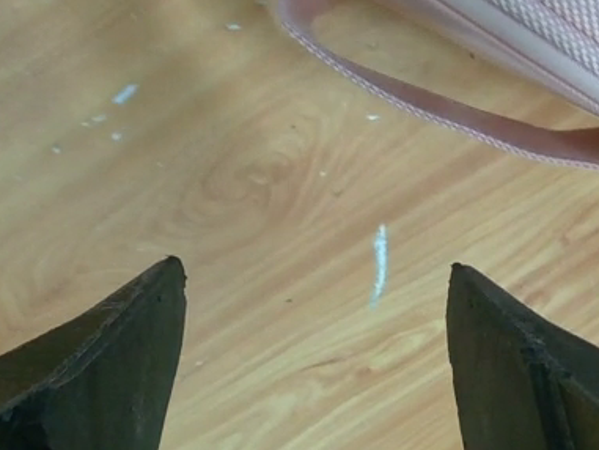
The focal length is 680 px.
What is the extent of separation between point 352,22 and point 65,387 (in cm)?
15.8

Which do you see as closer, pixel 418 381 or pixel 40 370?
pixel 40 370

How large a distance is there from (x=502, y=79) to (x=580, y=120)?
0.036m

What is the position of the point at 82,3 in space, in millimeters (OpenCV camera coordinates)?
(-62, -63, 192)

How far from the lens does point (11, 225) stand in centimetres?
21.4

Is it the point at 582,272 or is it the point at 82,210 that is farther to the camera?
the point at 582,272

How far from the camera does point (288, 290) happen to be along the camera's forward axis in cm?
24.3

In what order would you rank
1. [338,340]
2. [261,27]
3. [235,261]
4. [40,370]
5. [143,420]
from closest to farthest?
[40,370] < [143,420] < [261,27] < [235,261] < [338,340]

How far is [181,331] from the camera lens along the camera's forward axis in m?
0.147

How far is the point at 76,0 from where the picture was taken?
19.1 centimetres

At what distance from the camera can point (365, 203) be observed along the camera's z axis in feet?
0.774

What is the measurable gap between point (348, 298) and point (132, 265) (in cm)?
7.7

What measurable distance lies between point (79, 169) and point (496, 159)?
141 mm

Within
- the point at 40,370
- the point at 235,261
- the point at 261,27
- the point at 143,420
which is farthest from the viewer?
the point at 235,261

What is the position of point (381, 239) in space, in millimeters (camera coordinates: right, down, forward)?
(29, 5, 243)

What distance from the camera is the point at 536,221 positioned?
0.831ft

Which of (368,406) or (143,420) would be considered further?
(368,406)

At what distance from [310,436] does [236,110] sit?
13.5cm

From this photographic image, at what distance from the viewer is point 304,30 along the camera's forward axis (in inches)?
7.69

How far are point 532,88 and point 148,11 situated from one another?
0.425 feet

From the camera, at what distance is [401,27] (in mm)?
213

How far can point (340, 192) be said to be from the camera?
232mm

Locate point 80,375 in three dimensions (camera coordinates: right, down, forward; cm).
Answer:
(-2.7, 1.9, 8.6)
